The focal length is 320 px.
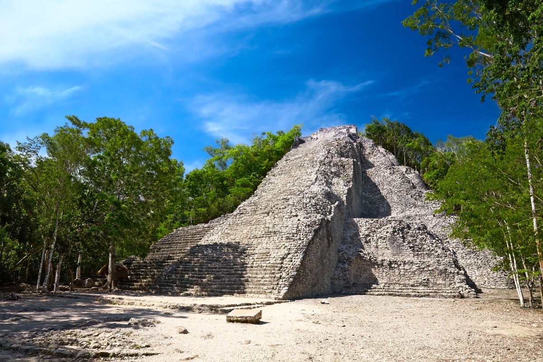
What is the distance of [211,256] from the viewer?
14219 millimetres

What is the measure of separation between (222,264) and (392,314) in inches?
284

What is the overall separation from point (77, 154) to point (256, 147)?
792 inches

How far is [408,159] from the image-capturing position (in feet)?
120

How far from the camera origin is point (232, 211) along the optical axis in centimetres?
2503

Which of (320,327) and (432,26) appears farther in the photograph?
(432,26)

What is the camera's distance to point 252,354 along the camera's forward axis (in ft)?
14.7

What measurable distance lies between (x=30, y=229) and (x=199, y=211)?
47.4ft

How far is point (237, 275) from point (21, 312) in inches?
261

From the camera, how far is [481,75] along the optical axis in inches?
283

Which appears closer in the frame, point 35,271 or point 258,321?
point 258,321

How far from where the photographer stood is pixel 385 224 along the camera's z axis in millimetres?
15797

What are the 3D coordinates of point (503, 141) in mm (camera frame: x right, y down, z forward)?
(4945, -844, 6855)

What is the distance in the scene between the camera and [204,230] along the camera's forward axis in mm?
17500

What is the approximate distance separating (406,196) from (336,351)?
20928 millimetres

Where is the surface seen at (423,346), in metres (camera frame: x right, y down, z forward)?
(2.38, 2.60, 5.04)

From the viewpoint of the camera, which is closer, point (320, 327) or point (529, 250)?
point (320, 327)

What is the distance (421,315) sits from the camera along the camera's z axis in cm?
817

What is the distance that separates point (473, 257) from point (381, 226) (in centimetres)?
488

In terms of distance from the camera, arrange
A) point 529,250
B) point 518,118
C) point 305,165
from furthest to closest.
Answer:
point 305,165, point 529,250, point 518,118

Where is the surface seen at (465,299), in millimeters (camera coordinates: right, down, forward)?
(6947, 4246, 11492)

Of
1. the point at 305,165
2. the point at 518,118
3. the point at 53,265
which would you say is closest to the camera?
the point at 518,118

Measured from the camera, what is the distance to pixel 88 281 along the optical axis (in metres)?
15.5
